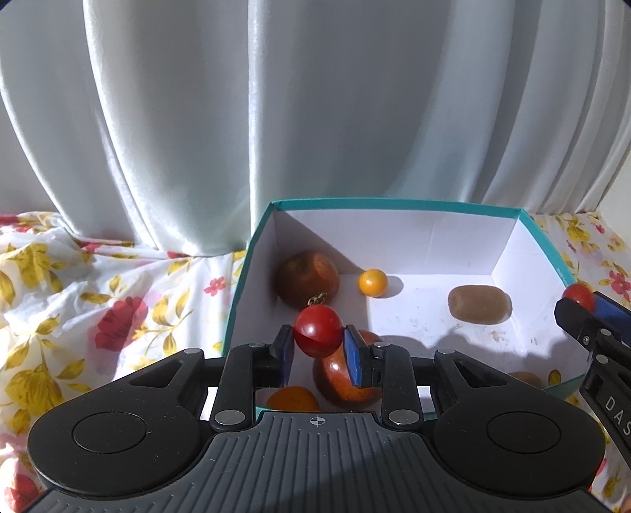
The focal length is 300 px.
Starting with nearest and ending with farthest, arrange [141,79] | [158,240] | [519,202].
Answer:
[141,79]
[158,240]
[519,202]

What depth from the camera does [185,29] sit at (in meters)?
0.192

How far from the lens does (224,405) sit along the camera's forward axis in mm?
65

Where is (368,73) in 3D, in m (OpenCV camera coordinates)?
(0.055, -0.194, 0.260)

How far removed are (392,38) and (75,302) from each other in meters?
0.476

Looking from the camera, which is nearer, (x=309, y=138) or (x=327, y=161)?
(x=309, y=138)

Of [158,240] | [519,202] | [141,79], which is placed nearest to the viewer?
[141,79]

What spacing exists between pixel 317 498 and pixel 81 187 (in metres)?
0.431

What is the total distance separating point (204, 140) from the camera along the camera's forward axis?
0.919 ft

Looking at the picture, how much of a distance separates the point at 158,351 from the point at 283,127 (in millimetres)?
280

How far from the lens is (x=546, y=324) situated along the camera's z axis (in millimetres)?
230

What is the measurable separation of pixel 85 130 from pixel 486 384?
1.389ft

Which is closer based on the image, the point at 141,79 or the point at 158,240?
the point at 141,79

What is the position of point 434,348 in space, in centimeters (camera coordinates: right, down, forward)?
(12.5, 9.2, 28.1)

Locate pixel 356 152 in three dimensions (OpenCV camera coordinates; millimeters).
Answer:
(48, -127, 331)

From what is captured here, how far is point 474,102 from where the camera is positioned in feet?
0.932

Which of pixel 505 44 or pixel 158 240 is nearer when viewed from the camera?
pixel 505 44

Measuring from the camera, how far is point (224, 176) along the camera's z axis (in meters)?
0.317

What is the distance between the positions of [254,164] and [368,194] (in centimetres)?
16.0

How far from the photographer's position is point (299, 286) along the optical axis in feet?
0.983

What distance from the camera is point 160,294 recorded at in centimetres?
35.0

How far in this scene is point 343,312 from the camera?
0.320m

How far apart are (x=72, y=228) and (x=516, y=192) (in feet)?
2.300
